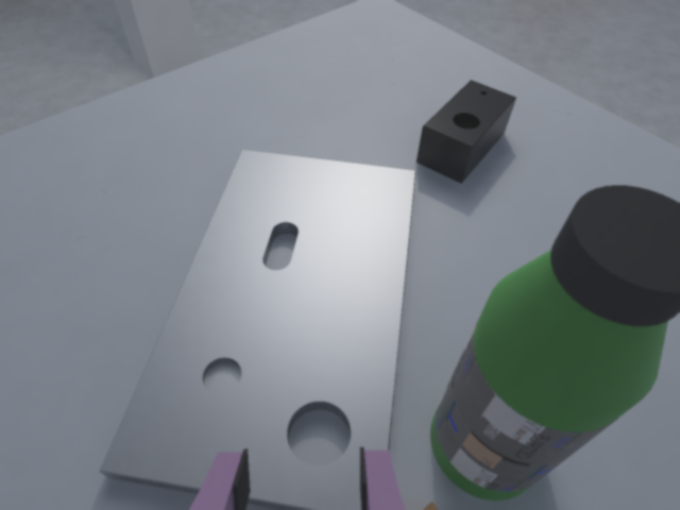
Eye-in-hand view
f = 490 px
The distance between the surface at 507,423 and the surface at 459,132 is 19.7 cm.
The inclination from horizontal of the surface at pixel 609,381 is 69 deg.
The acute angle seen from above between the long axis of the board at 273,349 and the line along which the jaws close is 80 deg.
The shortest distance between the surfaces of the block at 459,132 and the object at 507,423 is 13.6 cm.
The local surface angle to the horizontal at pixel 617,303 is 90 deg.
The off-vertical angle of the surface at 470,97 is 90 deg.
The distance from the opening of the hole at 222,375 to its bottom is 0.5 cm.
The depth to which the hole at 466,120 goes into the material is 0.8 cm.
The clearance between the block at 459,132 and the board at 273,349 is 1.7 cm.
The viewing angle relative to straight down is 39 deg.
